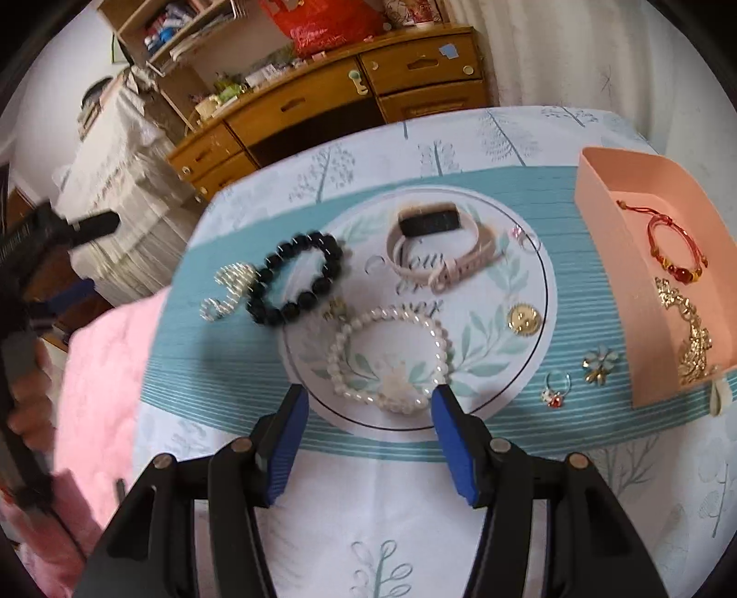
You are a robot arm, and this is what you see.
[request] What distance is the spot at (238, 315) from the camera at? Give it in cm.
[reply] About 24.0 centimeters
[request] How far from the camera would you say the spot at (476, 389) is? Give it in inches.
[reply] About 5.7 inches
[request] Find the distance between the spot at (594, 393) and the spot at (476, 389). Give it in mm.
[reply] About 72 millimeters
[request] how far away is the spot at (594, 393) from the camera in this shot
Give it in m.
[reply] About 0.116 meters
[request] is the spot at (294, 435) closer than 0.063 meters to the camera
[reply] No
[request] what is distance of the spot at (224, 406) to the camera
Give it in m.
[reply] About 0.200 meters
